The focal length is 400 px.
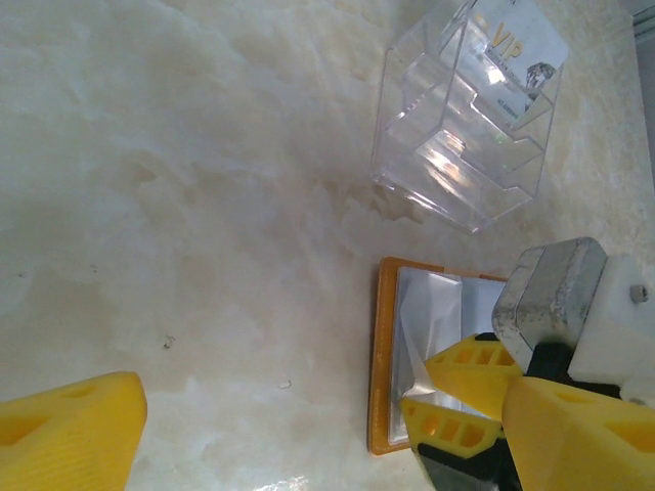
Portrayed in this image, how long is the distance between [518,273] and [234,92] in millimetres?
143

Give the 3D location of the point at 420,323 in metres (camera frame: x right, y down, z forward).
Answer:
(0.057, 0.043, 0.230)

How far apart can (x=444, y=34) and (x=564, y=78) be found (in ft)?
0.909

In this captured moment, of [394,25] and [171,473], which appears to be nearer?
[171,473]

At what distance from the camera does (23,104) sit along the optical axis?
135mm

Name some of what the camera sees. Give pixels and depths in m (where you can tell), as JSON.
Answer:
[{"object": "table", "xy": [185, 205], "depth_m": 0.165}, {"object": "clear tray", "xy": [461, 143]}]

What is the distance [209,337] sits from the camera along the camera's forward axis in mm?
164

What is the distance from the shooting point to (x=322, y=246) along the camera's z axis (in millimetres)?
206

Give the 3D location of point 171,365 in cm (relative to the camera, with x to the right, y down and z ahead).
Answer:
(-5.7, 4.5, 15.4)

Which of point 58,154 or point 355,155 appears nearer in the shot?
point 58,154

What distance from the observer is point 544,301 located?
11.9 cm

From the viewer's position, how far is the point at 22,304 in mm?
128

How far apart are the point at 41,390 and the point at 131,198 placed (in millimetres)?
71

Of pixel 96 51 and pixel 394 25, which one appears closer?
pixel 96 51

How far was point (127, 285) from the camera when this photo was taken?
0.148 metres

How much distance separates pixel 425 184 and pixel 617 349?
6.64 inches

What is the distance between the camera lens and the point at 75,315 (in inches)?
5.38

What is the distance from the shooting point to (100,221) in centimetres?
14.5
